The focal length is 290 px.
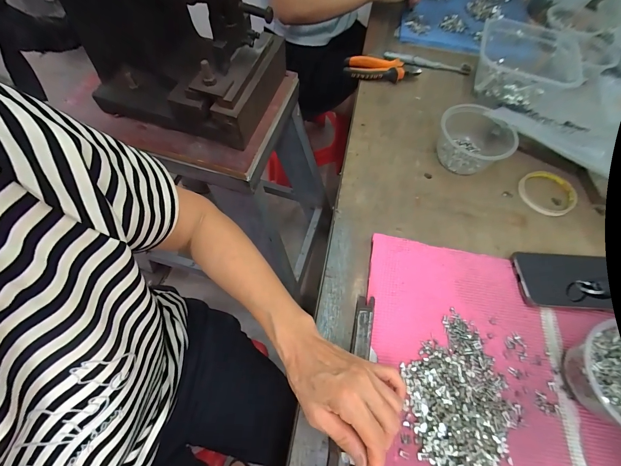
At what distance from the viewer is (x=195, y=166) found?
1.716ft

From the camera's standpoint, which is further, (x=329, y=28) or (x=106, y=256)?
(x=329, y=28)

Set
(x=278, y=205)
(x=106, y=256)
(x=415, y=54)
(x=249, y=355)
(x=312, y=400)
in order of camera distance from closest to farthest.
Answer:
(x=106, y=256), (x=312, y=400), (x=249, y=355), (x=415, y=54), (x=278, y=205)

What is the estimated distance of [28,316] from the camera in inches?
6.94

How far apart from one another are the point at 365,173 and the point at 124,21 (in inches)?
17.42

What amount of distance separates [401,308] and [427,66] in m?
0.510

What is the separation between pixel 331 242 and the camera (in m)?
0.412

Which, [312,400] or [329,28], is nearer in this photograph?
[312,400]

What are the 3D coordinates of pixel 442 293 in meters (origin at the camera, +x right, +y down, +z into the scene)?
(0.170, 0.078, 0.370)

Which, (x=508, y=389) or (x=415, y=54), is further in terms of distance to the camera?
(x=415, y=54)

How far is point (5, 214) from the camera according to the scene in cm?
16.0

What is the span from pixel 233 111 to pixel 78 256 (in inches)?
13.35

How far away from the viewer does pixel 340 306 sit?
368 mm

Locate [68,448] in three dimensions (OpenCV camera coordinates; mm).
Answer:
(-190, 168, 225)

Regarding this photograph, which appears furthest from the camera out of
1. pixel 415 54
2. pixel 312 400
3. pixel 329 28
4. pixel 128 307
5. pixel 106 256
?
pixel 329 28

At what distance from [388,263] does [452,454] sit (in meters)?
0.209

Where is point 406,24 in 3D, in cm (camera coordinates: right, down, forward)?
(21.2, -46.1, 63.5)

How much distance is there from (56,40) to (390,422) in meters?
0.721

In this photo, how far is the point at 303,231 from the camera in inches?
46.05

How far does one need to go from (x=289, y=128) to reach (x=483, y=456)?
701 mm

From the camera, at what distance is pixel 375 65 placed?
22.29 inches

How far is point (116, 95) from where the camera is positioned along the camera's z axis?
519 millimetres

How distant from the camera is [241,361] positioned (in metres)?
0.490
